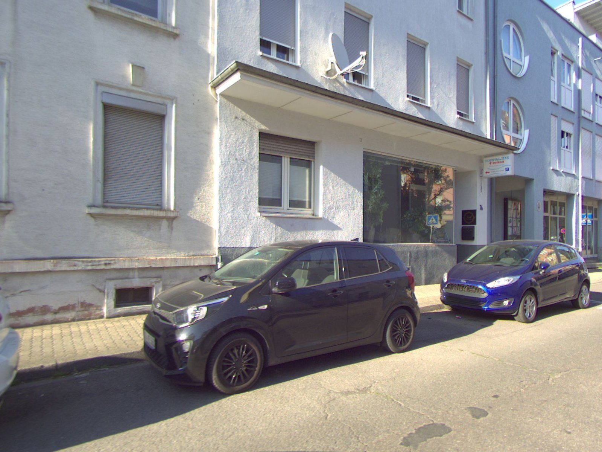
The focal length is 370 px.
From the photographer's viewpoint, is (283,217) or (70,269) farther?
(283,217)

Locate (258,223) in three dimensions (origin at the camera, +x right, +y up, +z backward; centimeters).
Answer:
(-88, 6, -768)

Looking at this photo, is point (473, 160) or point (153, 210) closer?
point (153, 210)

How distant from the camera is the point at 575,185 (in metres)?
17.4

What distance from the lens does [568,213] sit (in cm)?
1729

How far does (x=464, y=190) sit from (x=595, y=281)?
5.11m

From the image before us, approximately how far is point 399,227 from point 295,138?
4.94 meters

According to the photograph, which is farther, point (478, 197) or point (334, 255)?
point (478, 197)

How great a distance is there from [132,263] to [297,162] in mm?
4284

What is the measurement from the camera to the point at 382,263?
16.3 feet

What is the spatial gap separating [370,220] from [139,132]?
19.5 feet

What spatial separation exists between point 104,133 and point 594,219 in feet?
76.2

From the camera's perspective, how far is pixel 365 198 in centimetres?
958

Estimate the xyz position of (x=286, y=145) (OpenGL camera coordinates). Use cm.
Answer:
(-34, 174, -833)

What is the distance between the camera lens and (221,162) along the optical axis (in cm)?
722

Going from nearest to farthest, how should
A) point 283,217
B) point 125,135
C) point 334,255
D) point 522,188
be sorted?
point 334,255
point 125,135
point 283,217
point 522,188

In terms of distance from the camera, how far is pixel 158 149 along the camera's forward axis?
6.72 meters

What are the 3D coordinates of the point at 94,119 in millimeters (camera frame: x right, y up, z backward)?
(-3374, 1678, -6039)

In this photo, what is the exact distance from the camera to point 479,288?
691 cm

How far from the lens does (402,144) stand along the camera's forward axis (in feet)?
33.7

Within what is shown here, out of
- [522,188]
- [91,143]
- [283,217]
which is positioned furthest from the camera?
[522,188]

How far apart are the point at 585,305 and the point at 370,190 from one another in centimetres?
532

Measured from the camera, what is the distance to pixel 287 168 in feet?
28.1
